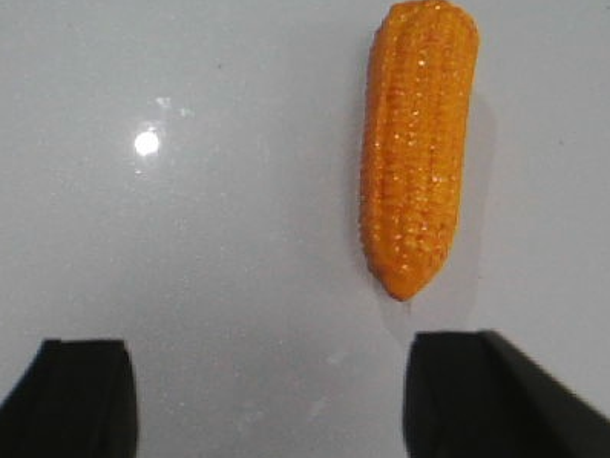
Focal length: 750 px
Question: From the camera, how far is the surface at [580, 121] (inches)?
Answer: Its depth is about 13.8 inches.

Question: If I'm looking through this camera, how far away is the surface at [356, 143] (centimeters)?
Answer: It's about 34.5 centimeters away.

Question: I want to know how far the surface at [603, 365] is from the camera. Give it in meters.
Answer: Roughly 0.304 meters from the viewpoint.

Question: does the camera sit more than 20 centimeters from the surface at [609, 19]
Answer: Yes.

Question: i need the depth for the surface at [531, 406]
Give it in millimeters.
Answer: The camera is 93 millimeters from the surface at [531, 406].

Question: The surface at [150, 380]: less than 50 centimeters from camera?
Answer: Yes.

